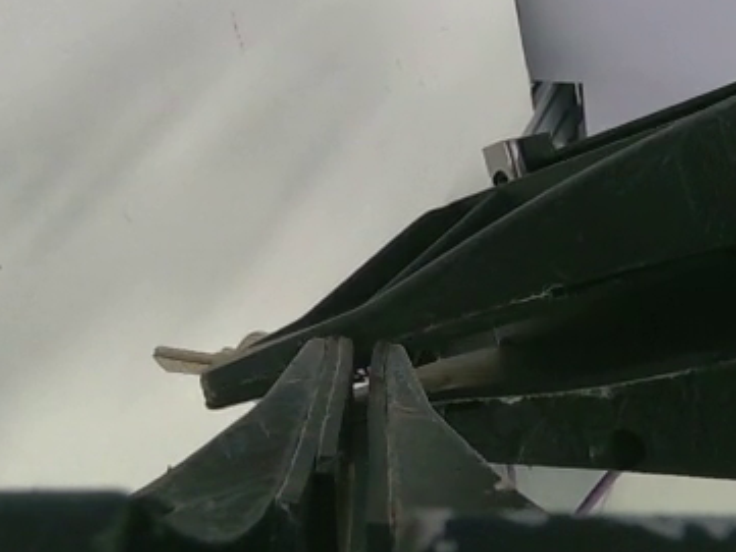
> Does the surface at (x=696, y=461) appear closer to the camera than the surface at (x=45, y=438) in this picture? (Y/N)
Y
> Checking: how far is the surface at (x=288, y=247) from my camera right now (m)?
Roughly 0.37 m
> So how far away from us is the surface at (x=68, y=284) in this picture (m)?
Roughly 0.27 m
> Measure the straight-line distance from the surface at (x=45, y=438) to the surface at (x=266, y=51). Measure in m.
Roughly 0.18 m
